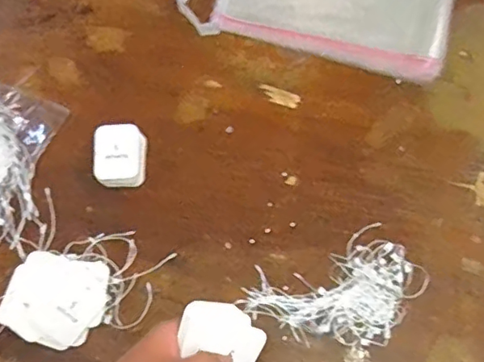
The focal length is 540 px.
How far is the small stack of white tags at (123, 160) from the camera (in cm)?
66.0
